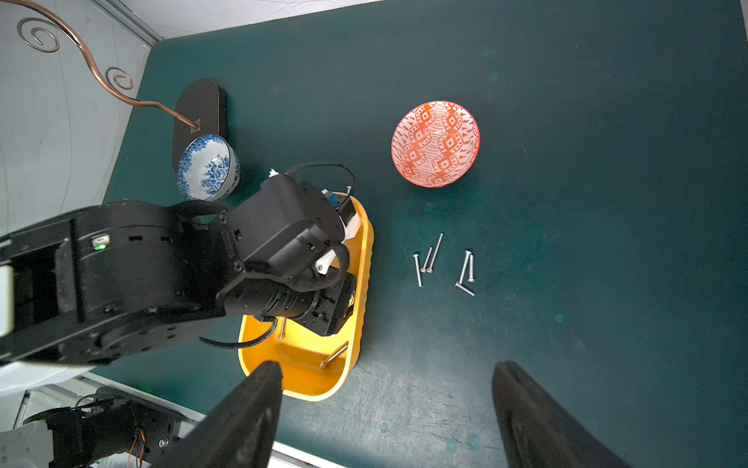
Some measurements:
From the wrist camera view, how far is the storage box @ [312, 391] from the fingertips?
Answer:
29.5 cm
